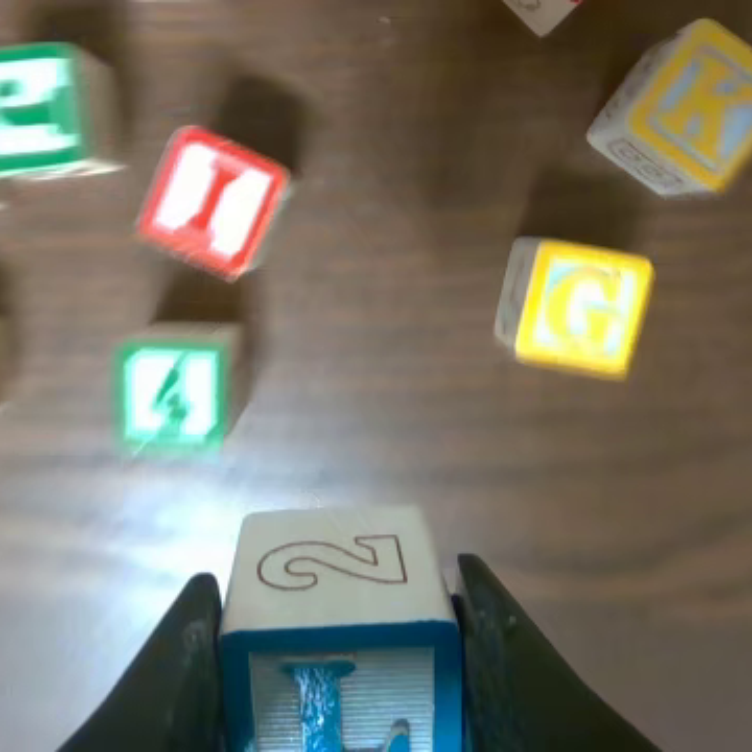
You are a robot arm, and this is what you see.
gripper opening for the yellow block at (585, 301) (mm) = 31
